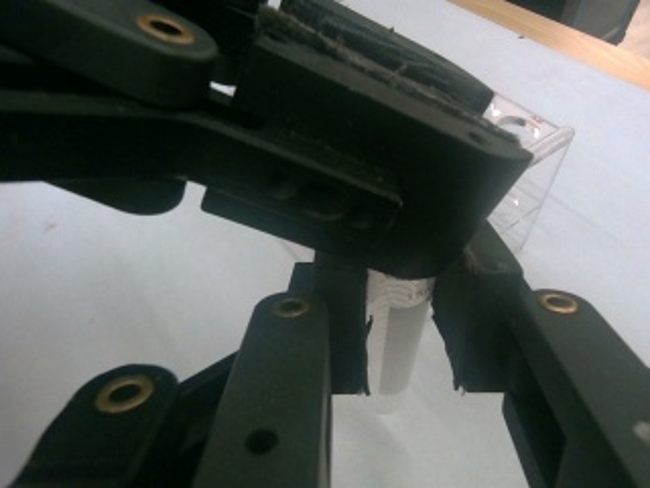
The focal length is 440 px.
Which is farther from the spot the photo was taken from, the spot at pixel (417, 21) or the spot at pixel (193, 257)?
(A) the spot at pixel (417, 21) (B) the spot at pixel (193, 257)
A

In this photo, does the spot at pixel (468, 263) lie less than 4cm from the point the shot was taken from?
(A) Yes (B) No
B

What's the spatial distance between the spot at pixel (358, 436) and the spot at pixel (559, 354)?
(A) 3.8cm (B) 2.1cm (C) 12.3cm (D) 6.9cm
C

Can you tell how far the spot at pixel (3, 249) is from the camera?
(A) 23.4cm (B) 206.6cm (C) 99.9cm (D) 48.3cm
A

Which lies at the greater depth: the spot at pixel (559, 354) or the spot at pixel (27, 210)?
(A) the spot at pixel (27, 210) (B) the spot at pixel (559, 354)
A

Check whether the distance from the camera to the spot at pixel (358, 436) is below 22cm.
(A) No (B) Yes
B

